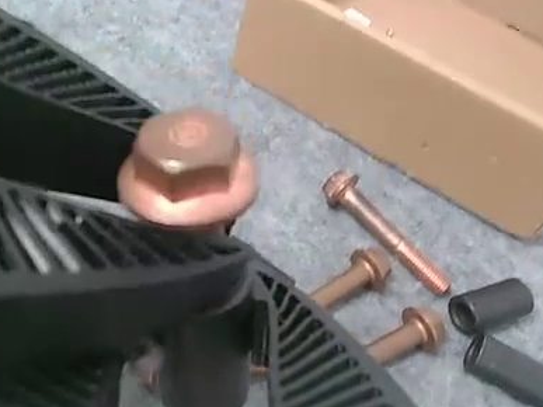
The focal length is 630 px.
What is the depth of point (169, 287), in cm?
9.1
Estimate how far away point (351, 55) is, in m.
0.313
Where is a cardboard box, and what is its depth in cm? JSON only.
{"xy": [459, 42], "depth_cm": 42.5}
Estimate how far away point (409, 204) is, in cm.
32.8
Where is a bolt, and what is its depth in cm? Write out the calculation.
Pixel: (341, 192)
Opposite edges: (330, 176), (436, 294)
Apparent size = √((436 − 330)² + (294 − 176)²) = 159 px
Real size ≈ 7.3 cm
Distance from the camera = focal length × real size ÷ apparent size = 630 × 7.3 ÷ 159 = 28.9 cm
